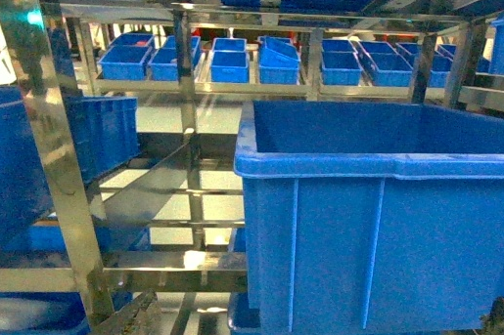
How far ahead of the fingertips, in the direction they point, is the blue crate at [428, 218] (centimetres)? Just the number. 19.7
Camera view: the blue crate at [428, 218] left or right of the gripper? right
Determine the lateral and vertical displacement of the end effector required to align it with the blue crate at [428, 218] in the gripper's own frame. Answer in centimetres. right 10.3, down 8.9
